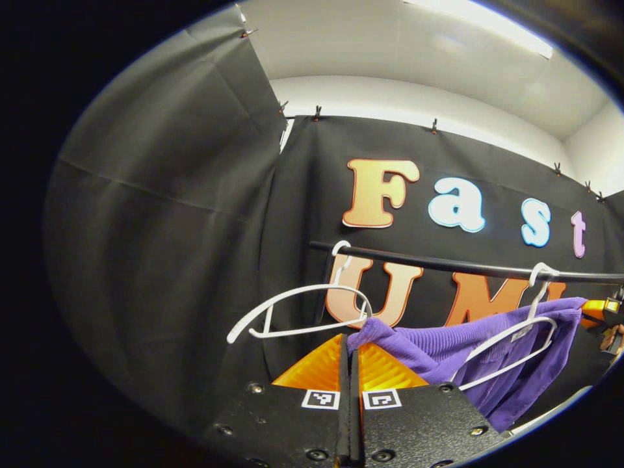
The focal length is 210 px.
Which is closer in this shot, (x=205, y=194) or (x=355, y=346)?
(x=355, y=346)

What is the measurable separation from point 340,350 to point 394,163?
2.568ft

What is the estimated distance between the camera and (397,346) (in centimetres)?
11.3

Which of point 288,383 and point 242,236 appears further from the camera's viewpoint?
point 242,236

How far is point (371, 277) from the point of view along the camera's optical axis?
649 millimetres

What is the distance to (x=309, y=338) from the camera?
2.350 feet

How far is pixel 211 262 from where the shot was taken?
56.9cm

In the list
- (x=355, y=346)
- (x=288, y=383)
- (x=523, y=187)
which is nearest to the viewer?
(x=288, y=383)

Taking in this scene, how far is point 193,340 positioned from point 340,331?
1.660 ft

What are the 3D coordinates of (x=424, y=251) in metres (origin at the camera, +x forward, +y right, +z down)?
(0.613, 0.371, 0.066)

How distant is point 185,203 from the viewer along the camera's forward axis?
468 mm

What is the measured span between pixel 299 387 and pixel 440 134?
3.355 ft

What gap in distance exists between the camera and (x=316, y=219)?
2.557ft

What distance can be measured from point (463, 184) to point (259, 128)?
2.803ft

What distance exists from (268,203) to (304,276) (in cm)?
36.4

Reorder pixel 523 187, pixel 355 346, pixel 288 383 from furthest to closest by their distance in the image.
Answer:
pixel 523 187 > pixel 355 346 > pixel 288 383

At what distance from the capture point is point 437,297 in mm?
562

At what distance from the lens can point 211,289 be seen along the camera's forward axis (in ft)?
1.858

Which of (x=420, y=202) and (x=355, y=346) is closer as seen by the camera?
(x=355, y=346)

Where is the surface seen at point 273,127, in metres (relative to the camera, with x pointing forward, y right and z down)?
(0.853, -0.203, -0.560)

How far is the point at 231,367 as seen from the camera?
57.7cm

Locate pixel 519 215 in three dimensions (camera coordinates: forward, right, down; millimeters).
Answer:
(501, 795, -90)

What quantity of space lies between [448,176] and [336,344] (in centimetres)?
80.1
